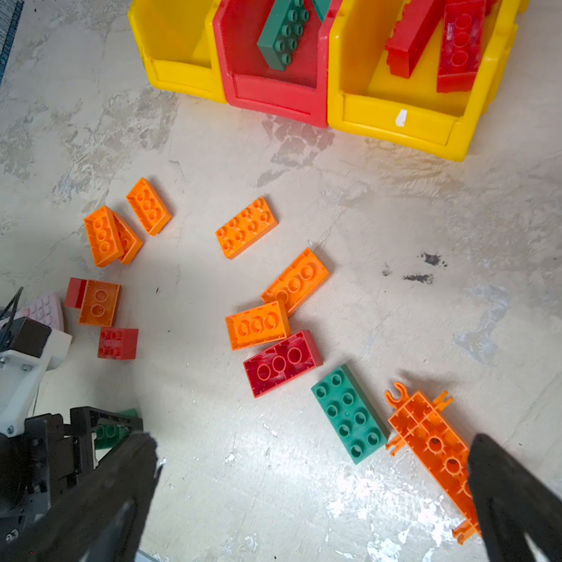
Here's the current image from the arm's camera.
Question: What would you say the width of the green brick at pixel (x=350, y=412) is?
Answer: 3.4 cm wide.

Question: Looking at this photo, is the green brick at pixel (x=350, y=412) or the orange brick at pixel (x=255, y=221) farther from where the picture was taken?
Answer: the orange brick

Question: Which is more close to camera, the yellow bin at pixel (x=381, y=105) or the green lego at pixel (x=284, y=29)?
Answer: The yellow bin is closer.

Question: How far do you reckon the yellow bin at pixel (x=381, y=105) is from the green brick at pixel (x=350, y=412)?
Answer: Approximately 23.0 cm.

